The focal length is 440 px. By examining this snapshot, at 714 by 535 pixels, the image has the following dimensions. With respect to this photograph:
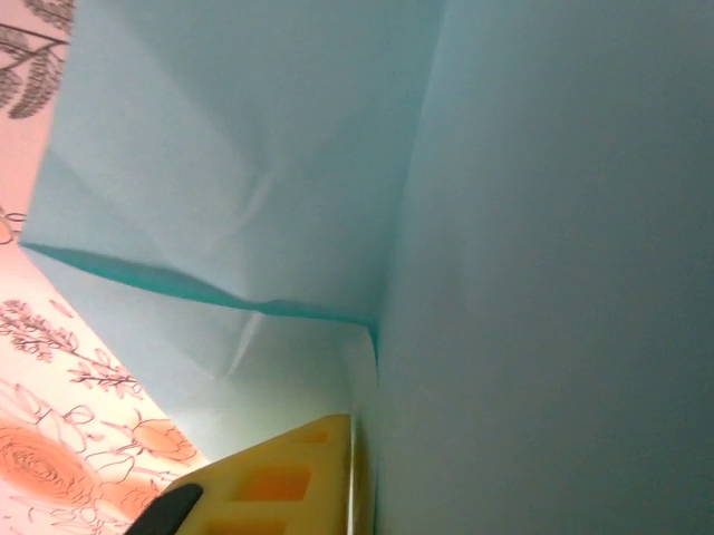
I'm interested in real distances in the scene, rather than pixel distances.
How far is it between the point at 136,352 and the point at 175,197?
0.045 meters

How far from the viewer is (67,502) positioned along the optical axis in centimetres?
14.6

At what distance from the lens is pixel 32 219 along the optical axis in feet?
0.287

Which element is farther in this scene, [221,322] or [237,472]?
[221,322]

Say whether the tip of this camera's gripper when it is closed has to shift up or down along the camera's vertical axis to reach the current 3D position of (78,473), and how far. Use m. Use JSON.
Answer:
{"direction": "down", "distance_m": 0.029}

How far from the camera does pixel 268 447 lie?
74 mm

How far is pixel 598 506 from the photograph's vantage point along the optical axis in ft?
0.223

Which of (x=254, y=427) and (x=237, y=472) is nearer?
(x=237, y=472)

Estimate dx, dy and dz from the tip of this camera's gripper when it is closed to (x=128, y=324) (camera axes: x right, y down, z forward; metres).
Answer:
(-0.054, -0.022, 0.005)

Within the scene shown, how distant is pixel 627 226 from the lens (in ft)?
0.213

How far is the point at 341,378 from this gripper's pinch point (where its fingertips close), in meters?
0.013

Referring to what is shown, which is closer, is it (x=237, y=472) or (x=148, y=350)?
(x=237, y=472)

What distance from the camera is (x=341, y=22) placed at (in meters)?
0.063

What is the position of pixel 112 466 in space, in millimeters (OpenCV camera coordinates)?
(-75, 60, 129)

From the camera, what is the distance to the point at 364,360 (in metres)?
0.091

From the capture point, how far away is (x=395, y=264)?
0.084 meters

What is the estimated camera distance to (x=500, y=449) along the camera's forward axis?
0.252ft

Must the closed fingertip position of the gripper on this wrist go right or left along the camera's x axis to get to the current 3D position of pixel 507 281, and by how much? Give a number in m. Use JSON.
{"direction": "right", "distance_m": 0.024}

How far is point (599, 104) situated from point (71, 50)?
8.1cm

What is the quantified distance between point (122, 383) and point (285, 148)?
77 millimetres

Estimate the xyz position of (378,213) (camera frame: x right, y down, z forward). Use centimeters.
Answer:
(0.3, -1.0, 7.9)

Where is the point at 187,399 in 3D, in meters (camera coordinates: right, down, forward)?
(-0.043, 0.033, 0.108)

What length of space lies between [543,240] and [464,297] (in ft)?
0.056

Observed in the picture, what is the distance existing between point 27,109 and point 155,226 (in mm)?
29

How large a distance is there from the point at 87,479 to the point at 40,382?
0.042 m
